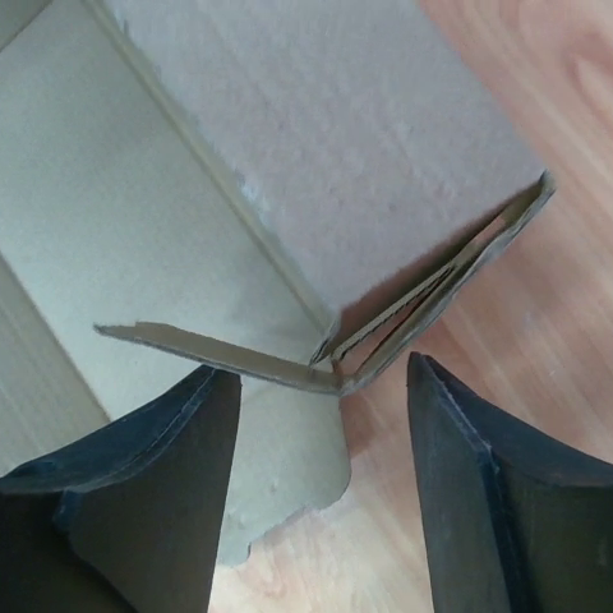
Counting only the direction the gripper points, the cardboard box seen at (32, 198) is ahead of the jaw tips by 0.089 m.
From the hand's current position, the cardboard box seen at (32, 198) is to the left.
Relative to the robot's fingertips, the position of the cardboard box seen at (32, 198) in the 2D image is higher.
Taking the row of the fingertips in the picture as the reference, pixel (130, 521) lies below it.
